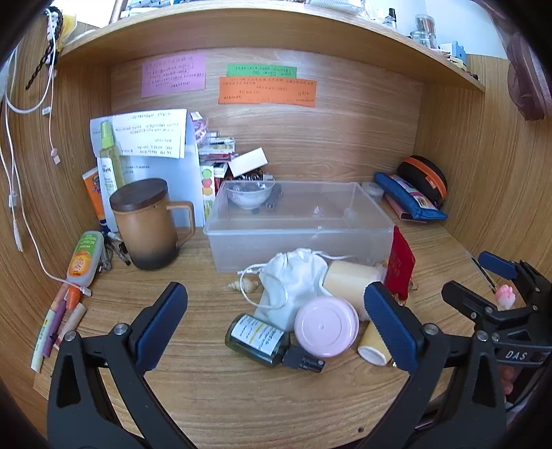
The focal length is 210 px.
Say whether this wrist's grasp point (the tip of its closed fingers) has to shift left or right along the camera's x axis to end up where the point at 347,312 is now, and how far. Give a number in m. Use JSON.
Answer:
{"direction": "right", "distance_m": 0.064}

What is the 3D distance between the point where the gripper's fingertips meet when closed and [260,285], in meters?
0.153

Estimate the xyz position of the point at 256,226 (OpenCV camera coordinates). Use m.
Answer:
(-0.036, 0.004, 0.388)

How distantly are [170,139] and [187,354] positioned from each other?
0.273 m

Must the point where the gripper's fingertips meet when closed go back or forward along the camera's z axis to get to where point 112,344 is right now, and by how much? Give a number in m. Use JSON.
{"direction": "back", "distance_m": 0.080}

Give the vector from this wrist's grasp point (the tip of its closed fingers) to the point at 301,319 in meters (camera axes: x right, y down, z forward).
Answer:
(0.024, 0.058, 0.059)

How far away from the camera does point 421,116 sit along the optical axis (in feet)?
1.418

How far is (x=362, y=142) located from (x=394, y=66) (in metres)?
0.222

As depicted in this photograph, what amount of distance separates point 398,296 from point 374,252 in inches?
4.10

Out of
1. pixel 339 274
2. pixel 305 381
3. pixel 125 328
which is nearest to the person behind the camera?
pixel 125 328

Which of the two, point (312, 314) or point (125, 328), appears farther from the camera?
point (312, 314)

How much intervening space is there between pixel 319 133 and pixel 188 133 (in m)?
0.300

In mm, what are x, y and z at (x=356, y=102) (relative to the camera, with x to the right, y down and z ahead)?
(190, -287, 418)

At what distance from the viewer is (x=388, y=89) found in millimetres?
400

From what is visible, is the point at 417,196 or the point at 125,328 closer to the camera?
the point at 125,328

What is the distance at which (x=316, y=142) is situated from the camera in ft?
1.525

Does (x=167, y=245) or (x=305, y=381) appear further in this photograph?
(x=167, y=245)

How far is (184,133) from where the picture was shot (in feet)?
0.823

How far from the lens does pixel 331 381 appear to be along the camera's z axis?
0.163 m

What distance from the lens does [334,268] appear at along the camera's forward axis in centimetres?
23.4

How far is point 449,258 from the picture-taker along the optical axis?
0.318 meters

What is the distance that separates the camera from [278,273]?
226 millimetres

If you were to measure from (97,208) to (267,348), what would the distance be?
0.388m

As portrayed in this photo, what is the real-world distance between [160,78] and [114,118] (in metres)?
0.164

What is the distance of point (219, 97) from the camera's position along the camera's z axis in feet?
1.232

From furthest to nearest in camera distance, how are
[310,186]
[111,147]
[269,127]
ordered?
[269,127]
[310,186]
[111,147]

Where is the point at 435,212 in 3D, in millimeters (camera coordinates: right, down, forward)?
(361, -26, 380)
